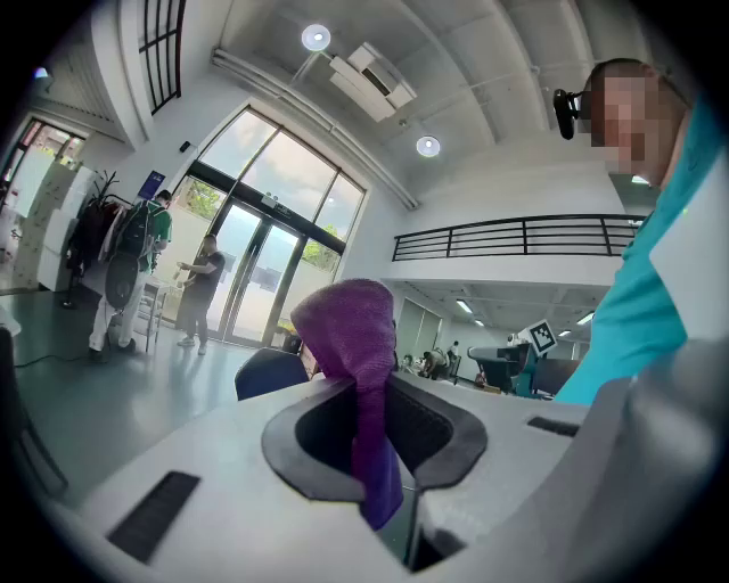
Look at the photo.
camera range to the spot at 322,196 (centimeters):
362
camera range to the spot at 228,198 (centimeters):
233
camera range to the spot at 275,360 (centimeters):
91
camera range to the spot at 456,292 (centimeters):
445
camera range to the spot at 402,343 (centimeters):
568
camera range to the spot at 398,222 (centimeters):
487
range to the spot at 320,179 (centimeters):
354
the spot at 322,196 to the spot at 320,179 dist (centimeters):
44
